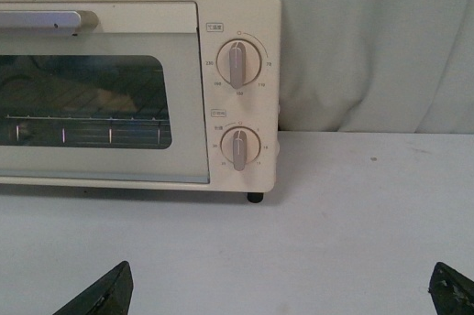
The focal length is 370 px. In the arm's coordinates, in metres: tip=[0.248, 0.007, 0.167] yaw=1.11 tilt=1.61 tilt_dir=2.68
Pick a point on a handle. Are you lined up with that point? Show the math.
Handle: at (15, 22)
Where the gripper would land, going straight down: below the image
Error right in the image ≈ -0.179 m
Error up in the image ≈ 0.219 m
Image right, in the arm's axes = (cos(yaw), sin(yaw)) = (cos(1.11), sin(1.11)) = (0.445, 0.896)
Image up, in the arm's axes = (-sin(yaw), cos(yaw)) = (-0.896, 0.445)
Move = error right × image right + error up × image up = -0.179 × (0.445, 0.896) + 0.219 × (-0.896, 0.445) = (-0.276, -0.063) m
Goal = tip + move = (0.248, 0.007) + (-0.276, -0.063) = (-0.028, -0.056) m
Distance to move = √((-0.276)² + (-0.063)²) = 0.283 m
Lined up (within 0.02 m)? 0.283 ≥ 0.02, so no
